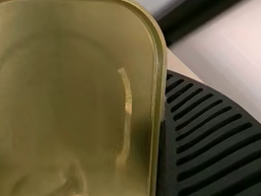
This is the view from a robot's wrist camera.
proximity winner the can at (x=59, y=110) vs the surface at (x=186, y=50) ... can at (x=59, y=110)
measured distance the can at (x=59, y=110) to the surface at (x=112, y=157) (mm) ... 19
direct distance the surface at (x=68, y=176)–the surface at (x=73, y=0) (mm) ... 47
